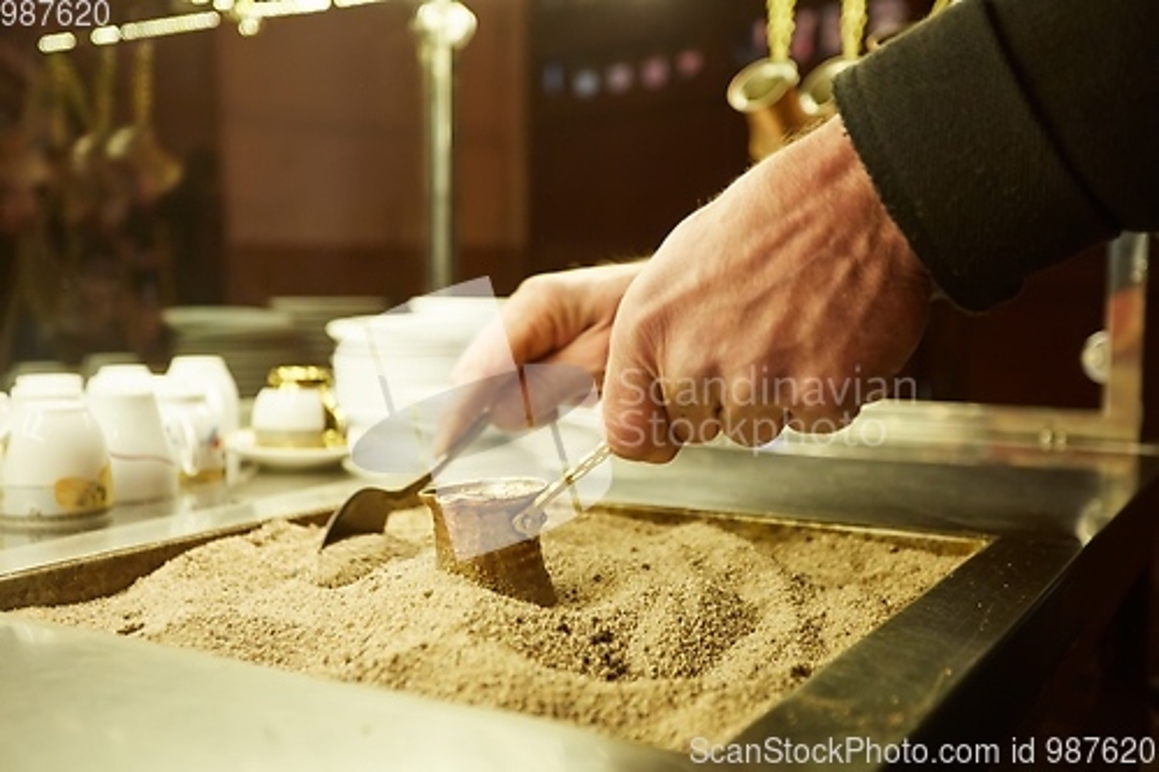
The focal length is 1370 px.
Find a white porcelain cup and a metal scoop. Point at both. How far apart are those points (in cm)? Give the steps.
White porcelain cup: at (133, 437), depth ≈ 90.9 cm
Metal scoop: at (390, 499), depth ≈ 85.5 cm
Difference in the image plane ≈ 18.2 cm
Depth difference = 90.9 − 85.5 = 5.4 cm
Straight-line distance = √(difference in the image plane² + depth difference²) = √(18.2² + 5.4²) = 19.0 cm
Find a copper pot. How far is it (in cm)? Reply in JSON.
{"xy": [492, 536], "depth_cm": 71.0}
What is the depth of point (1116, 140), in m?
0.575
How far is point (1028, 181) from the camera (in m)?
0.589
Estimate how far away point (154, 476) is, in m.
0.916
